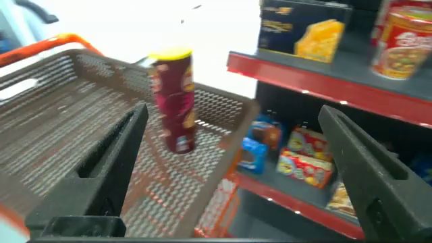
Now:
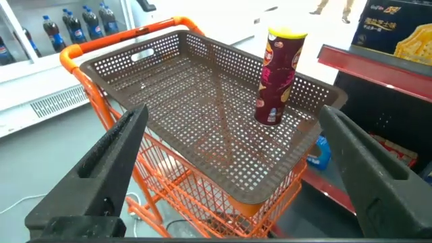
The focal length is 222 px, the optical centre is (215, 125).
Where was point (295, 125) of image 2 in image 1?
[212, 146]
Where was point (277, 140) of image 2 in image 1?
[194, 170]
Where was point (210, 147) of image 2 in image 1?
hidden
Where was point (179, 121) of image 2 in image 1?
hidden
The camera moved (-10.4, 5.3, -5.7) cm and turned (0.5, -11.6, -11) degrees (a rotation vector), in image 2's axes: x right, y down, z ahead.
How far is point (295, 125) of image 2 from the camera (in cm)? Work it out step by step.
In image 1: (212, 146)
Lens distortion: small
With the camera's turn undone = (212, 146) rotated by (-0.5, 11.6, 11) degrees = (253, 152)
Disparity in x = 253 − 295 = -42 px
Pixels from centre = 253 − 215 = 38 px
Depth = (focal length × move right − pixels from centre × move ahead) / disparity = (222 × (-10.4) − 38 × (-5.7)) / (-42) = (-2308.8 − (-216.6)) / (-42) = -2092.2 / (-42) = 49.8 cm
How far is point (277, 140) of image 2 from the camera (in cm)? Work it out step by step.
In image 1: (194, 170)
Lens distortion: small
With the camera's turn undone = (194, 170) rotated by (-0.5, 11.6, 11) degrees = (230, 171)
Disparity in x = 230 − 277 = -47 px
Pixels from centre = 230 − 215 = 15 px
Depth = (focal length × move right − pixels from centre × move ahead) / disparity = (222 × (-10.4) − 15 × (-5.7)) / (-47) = (-2308.8 − (-85.5)) / (-47) = -2223.3 / (-47) = 47.3 cm
